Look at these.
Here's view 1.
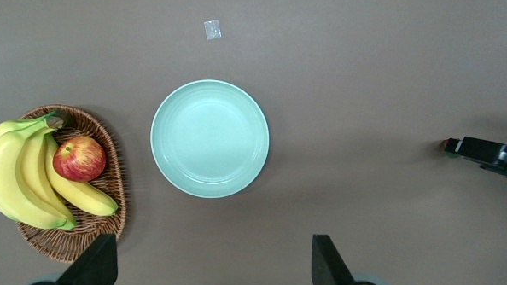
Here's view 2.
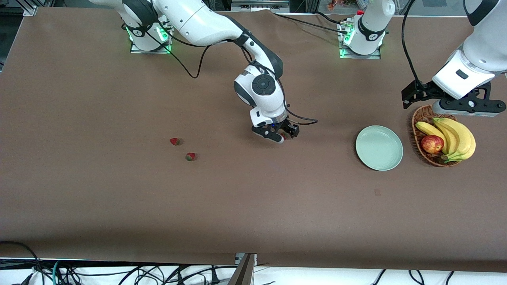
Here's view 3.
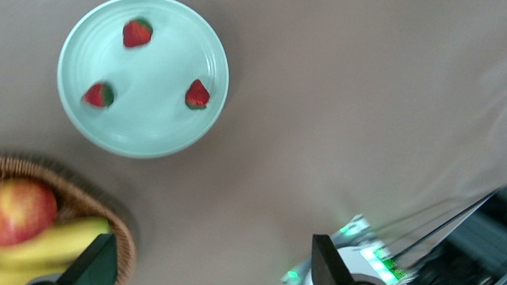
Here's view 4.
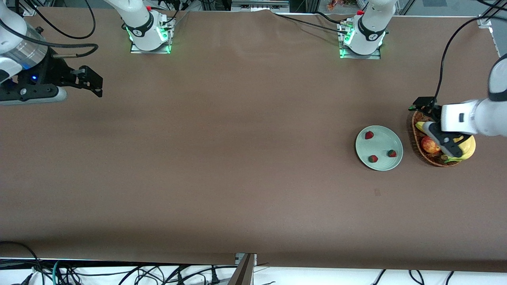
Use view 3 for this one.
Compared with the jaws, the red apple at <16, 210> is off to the left.
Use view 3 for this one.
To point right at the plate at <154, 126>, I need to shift 3.9 inches left and 1.0 inches up.
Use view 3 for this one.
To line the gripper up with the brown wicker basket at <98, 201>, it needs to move 6.7 inches left.
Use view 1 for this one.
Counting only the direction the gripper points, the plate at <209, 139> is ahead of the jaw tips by 15.8 inches.
